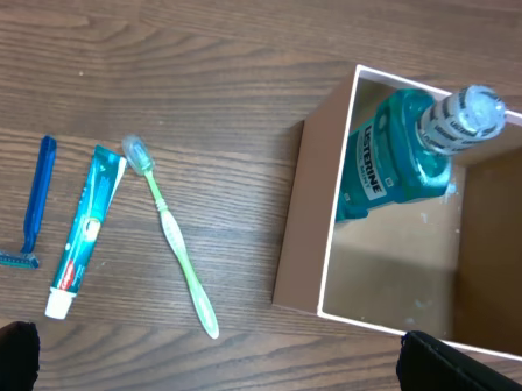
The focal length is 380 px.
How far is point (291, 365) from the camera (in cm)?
33.4
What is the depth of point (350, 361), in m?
0.343
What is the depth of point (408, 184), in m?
0.248
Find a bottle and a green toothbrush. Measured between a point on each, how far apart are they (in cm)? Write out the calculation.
Bottle: at (403, 144), depth ≈ 24.4 cm
Green toothbrush: at (136, 151), depth ≈ 32.1 cm
Difference across the image ≈ 18.9 cm
Depth difference = 32.1 − 24.4 = 7.7 cm
Total distance = √(difference across the image² + depth difference²) = √(18.9² + 7.7²) = 20.4 cm
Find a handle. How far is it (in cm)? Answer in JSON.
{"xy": [48, 146], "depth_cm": 32.4}
